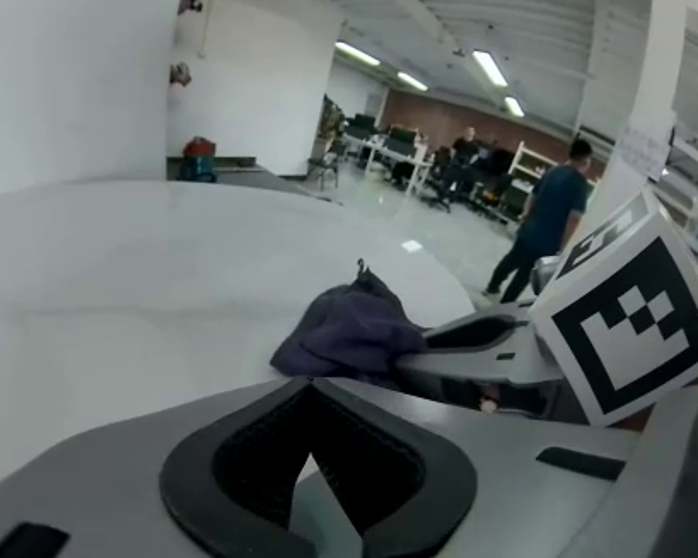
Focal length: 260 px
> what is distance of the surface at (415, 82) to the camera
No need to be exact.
About 4.7 metres.
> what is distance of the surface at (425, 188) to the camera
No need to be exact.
About 5.1 metres.
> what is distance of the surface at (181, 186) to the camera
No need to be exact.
About 0.4 metres.
